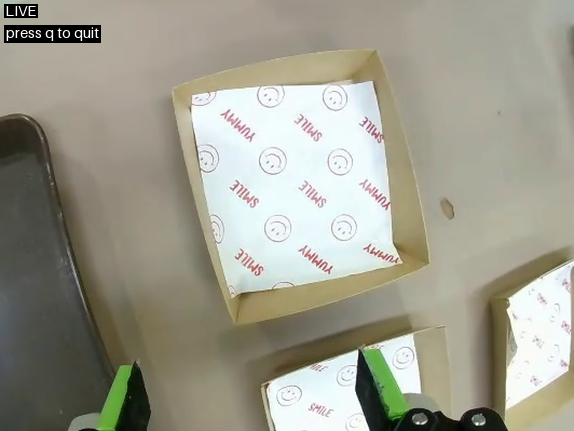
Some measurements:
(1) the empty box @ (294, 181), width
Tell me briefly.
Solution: About 13.8 cm.
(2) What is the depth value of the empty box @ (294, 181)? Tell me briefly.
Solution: Its depth is about 25.6 cm.
